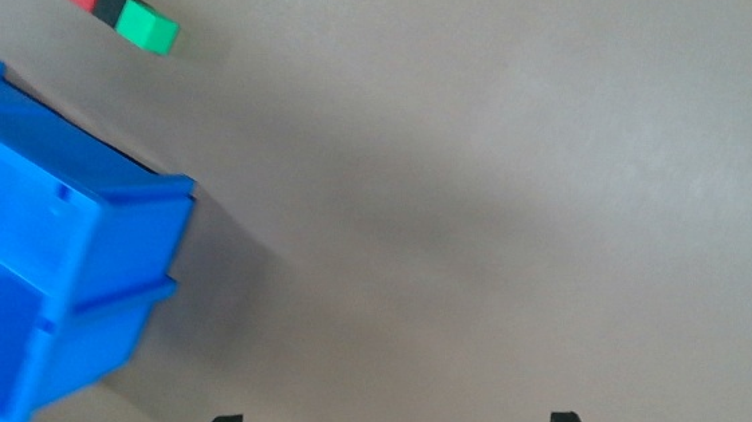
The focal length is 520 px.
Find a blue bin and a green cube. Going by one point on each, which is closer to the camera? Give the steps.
Blue bin: at (90, 221), depth ≈ 41.6 cm
Green cube: at (141, 24), depth ≈ 50.9 cm
Compare the depths: 41.6 < 50.9
Answer: blue bin
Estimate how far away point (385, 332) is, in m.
0.532
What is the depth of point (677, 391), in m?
0.472
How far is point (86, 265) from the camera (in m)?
0.435
